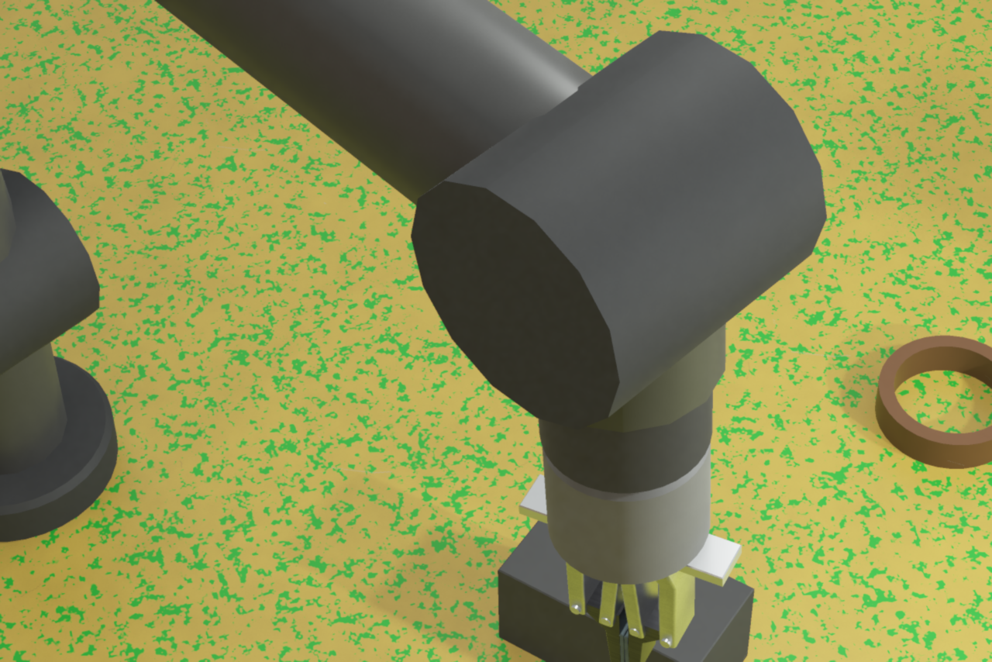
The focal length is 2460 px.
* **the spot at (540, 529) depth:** 148 cm
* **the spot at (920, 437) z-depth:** 158 cm
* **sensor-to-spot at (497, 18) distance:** 94 cm
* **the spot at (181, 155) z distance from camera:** 180 cm
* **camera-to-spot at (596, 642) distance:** 145 cm
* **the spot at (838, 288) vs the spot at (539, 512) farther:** the spot at (838, 288)
